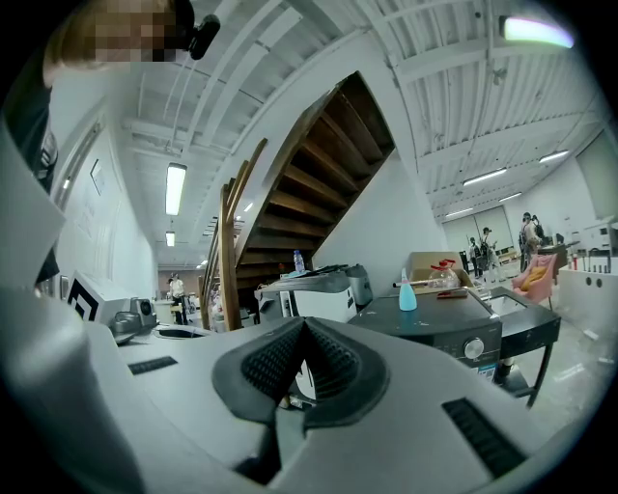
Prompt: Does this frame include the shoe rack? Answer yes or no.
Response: no

